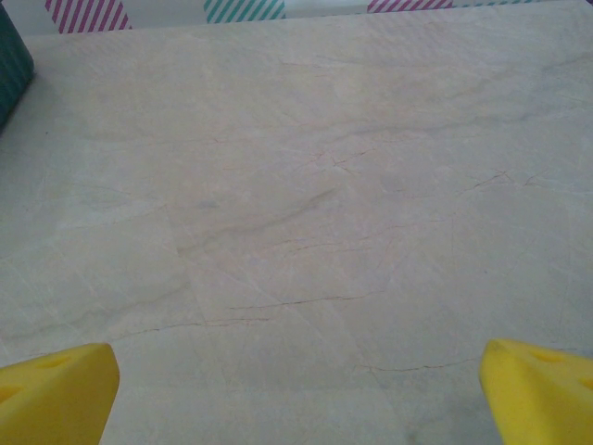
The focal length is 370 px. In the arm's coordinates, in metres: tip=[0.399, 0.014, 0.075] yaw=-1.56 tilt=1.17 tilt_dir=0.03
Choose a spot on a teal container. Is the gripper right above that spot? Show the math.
Teal container: pixel (15, 57)
Going straight down, the gripper lands at: (309, 419)
Gap right in the picture ≈ -0.235 m
Gap up in the picture ≈ 0.271 m
Picture right, in the arm's axes = (cos(yaw), sin(yaw)) = (cos(-1.56), sin(-1.56)) = (0.011, -1.000)
Picture up, in the arm's axes = (-sin(yaw), cos(yaw)) = (1.000, 0.011)
Move = gap right × picture right + gap up × picture up = -0.235 × (0.011, -1.000) + 0.271 × (1.000, 0.011) = (0.268, 0.238) m
Target = tip + move = (0.399, 0.014) + (0.268, 0.238) = (0.667, 0.252) m
Length of the move = √(0.268² + 0.238²) = 0.358 m
Lined up (within 0.02 m)? 0.358 ≥ 0.02, so no
